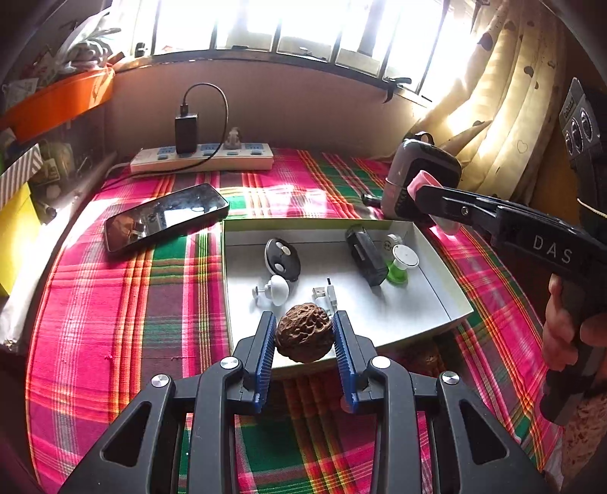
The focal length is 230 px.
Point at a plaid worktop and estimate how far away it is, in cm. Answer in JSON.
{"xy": [113, 304], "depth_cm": 16.2}
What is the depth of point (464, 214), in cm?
10.8
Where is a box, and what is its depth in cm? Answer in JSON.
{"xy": [444, 304], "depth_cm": 24.1}
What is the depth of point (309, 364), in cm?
14.2
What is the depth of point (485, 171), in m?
0.583
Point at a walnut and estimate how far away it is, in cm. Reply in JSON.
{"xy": [303, 336], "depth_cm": 10.3}
